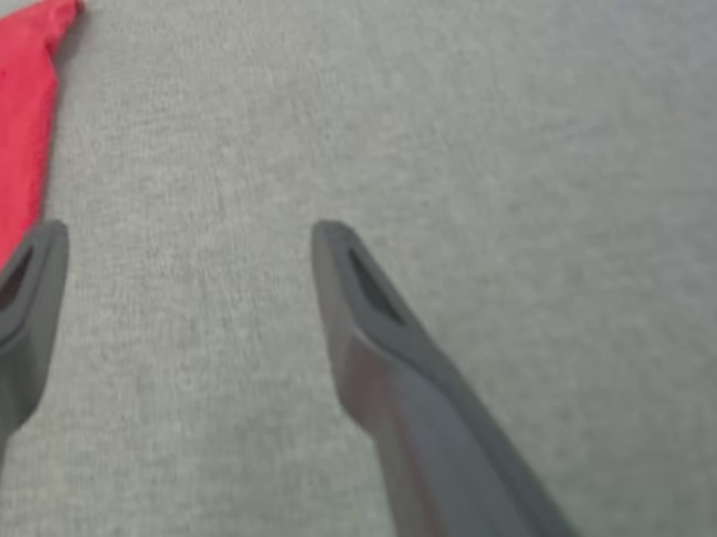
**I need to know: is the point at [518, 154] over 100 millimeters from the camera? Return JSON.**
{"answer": true}

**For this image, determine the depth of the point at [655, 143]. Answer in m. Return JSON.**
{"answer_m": 0.215}

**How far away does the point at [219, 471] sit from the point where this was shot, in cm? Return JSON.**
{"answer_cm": 16.3}

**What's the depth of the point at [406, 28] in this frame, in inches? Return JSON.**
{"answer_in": 9.8}

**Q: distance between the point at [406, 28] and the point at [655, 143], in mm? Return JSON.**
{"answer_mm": 94}

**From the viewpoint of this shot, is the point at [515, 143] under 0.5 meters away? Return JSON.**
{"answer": true}

